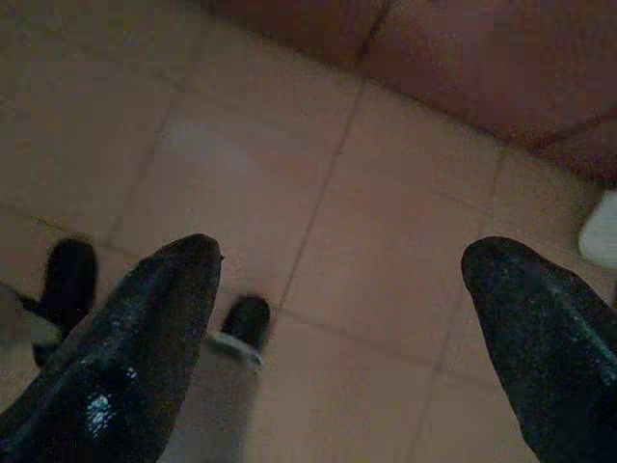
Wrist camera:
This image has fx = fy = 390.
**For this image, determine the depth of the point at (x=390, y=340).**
About 667 mm

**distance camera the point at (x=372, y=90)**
About 706 mm

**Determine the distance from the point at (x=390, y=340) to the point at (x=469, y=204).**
About 288 mm

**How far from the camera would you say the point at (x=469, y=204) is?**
About 713 mm

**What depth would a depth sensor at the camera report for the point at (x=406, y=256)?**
About 687 mm

